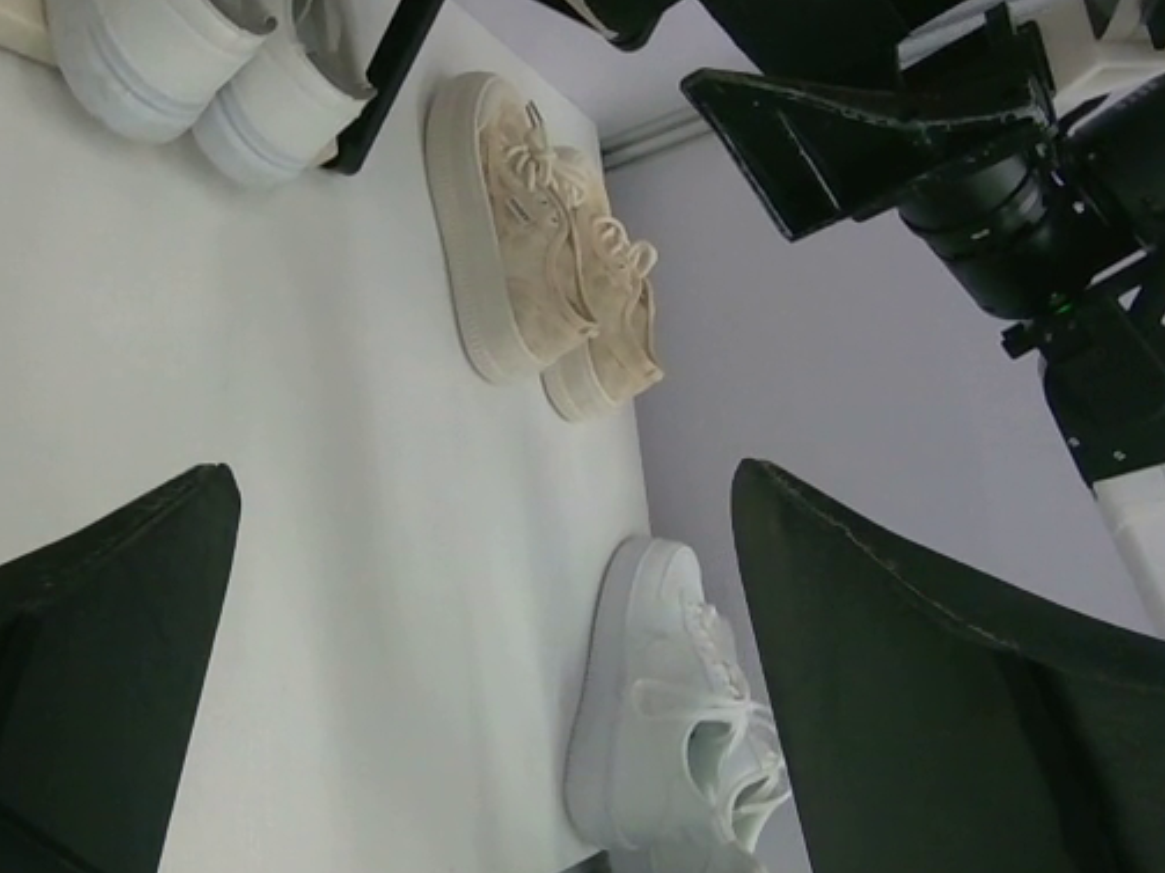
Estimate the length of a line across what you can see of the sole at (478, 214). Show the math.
True span ≈ 24.2 cm
Endpoints: (459, 78), (502, 383)
Span in the image = √((502 - 459)² + (383 - 78)²) = 308 px
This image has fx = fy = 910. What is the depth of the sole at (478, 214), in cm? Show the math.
Distance = focal length × true span / span in the image = 910 × 24.2 / 308 = 71.5 cm
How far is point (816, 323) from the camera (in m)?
0.893
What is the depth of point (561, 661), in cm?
69.5
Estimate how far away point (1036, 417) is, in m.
0.775
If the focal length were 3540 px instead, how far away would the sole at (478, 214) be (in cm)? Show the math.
Distance = focal length × true span / span in the image = 3540 × 24.2 / 308 = 278.1 cm
